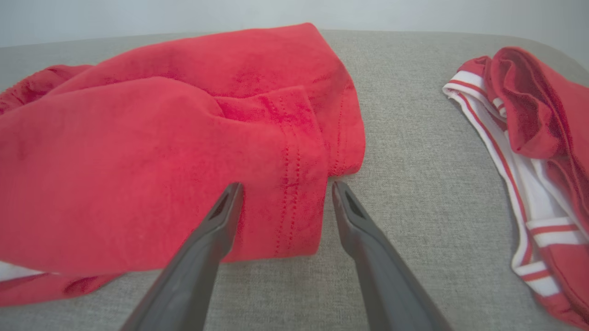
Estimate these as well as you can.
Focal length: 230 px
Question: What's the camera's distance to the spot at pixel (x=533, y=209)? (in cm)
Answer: 12.6

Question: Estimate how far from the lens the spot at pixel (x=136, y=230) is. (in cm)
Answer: 10.4

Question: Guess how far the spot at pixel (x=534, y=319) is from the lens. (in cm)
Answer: 10.6

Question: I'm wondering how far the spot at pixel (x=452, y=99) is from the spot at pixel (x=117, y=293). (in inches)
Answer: 10.8

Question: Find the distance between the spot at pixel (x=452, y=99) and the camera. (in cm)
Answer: 18.9

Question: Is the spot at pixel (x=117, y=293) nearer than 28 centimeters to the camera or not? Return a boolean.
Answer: True

